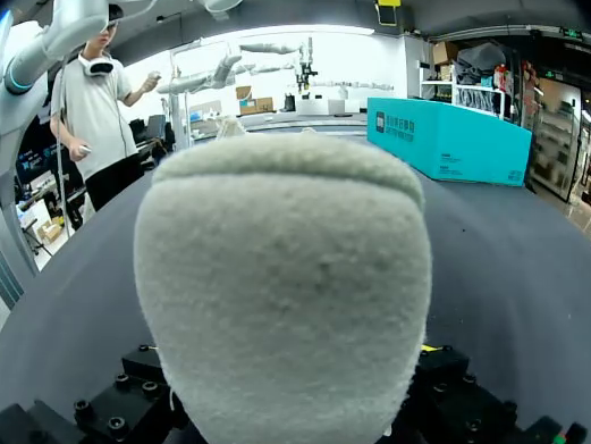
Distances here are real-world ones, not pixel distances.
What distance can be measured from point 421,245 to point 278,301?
0.030 metres

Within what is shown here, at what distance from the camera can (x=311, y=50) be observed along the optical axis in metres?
1.345

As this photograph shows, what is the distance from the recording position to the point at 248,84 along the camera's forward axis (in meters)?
3.698

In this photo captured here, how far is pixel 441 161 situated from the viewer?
1.144 feet

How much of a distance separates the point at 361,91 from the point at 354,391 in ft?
14.308

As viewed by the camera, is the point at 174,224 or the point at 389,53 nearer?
the point at 174,224

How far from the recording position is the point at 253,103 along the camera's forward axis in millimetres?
3956

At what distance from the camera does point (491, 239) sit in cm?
20.4

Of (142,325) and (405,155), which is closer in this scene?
(142,325)

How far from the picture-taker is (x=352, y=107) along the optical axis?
2188 mm

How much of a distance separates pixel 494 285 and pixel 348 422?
0.189 meters

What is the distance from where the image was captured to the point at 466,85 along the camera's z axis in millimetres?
2467

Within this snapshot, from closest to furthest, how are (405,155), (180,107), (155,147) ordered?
(405,155) → (180,107) → (155,147)

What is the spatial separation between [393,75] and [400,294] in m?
4.834

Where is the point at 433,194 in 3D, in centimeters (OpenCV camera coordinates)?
(20.5, -4.5, 31.1)

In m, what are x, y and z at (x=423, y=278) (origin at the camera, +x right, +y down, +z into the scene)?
(0.026, 0.011, 0.043)

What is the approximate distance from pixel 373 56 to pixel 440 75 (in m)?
1.352

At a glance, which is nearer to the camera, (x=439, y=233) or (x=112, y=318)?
(x=112, y=318)

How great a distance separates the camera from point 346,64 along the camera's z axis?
11.213ft

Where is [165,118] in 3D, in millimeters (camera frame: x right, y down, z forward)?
(-1294, -1074, 1983)

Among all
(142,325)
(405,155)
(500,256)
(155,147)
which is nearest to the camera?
(142,325)

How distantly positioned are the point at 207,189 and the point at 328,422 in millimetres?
58

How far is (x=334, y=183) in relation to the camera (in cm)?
4.3
